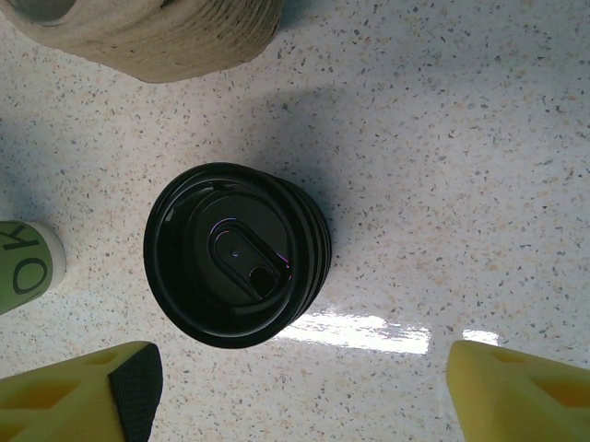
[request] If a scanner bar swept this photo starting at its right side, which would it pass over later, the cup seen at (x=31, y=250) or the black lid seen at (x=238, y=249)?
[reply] the cup
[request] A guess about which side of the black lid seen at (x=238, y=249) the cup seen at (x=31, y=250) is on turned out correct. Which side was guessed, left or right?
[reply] left
